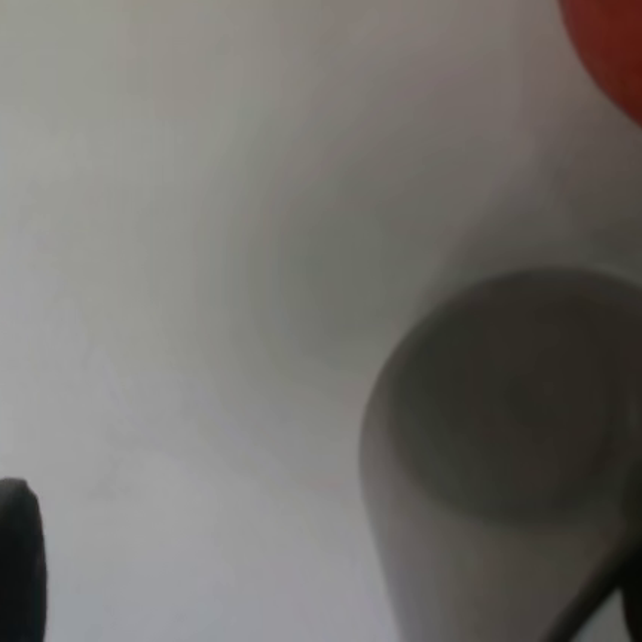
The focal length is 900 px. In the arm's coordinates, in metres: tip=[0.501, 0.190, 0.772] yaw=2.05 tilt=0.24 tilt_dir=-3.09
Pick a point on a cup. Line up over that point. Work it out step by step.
Cup: pixel (531, 449)
Where the gripper would land: (292, 402)
Error right in the image ≈ 0.045 m
Error up in the image ≈ -0.010 m
Image right, in the arm's axes = (cos(yaw), sin(yaw)) = (cos(2.05), sin(2.05)) = (-0.461, 0.887)
Image up, in the arm's axes = (-sin(yaw), cos(yaw)) = (-0.887, -0.461)
Move = error right * image right + error up * image up = 0.045 * (-0.461, 0.887) + (-0.010) * (-0.887, -0.461) = (-0.012, 0.045) m
Target = tip + move = (0.501, 0.190) + (-0.012, 0.045) = (0.489, 0.235) m
Distance to move = sqrt((-0.012)^2 + 0.045^2) = 0.047 m
Lined up before the move (within 0.02 m)? 0.047 >= 0.02, so no
